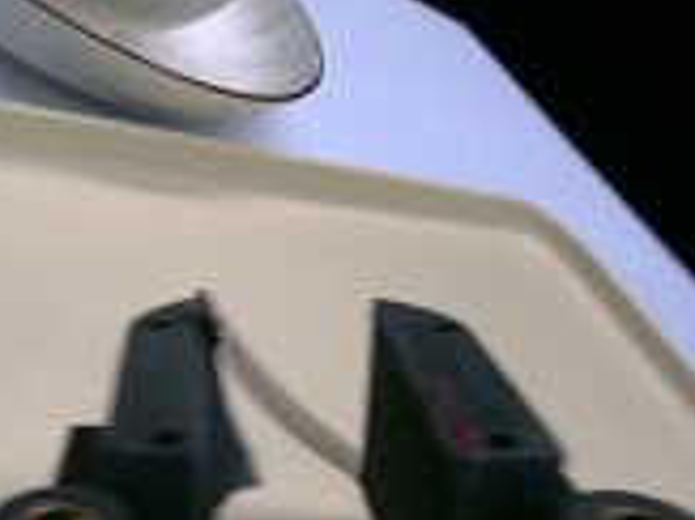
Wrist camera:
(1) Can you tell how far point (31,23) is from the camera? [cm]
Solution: 22.5 cm
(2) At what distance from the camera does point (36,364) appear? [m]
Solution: 0.176 m
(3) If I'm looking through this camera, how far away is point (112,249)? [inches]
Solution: 8.7 in
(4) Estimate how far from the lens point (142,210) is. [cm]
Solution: 23.9 cm
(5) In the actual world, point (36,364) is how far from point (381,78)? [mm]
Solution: 324 mm
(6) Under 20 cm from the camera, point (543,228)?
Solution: no
